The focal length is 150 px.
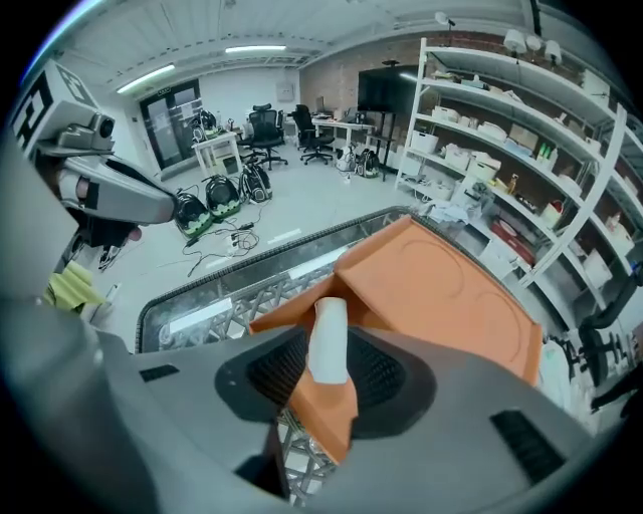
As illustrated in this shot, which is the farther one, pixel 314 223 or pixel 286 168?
pixel 286 168

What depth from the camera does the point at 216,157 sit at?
2.928 metres

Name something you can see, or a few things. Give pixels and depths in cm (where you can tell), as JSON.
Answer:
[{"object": "white tube", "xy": [329, 337]}, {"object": "box", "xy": [453, 292], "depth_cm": 13.0}]

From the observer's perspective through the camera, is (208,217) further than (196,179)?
No

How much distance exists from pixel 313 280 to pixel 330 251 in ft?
0.250

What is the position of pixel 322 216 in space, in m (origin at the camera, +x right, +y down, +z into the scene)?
(-0.046, -0.356, 1.513)

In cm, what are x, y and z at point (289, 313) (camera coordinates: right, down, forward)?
(-3.9, 6.7, 15.1)

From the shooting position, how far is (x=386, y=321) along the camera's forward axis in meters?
0.117

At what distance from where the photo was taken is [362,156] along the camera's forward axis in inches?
83.85

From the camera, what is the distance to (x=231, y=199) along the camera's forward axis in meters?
1.440

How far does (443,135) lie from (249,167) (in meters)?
2.585

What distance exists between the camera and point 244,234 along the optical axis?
4.266 feet

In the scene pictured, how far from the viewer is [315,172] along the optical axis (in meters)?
2.382

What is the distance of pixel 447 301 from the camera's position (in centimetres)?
12.4

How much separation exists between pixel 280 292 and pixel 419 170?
277.7 centimetres

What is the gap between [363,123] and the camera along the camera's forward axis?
7.636ft

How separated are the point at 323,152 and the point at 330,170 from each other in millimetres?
1335

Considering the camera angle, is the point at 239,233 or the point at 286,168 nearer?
the point at 239,233
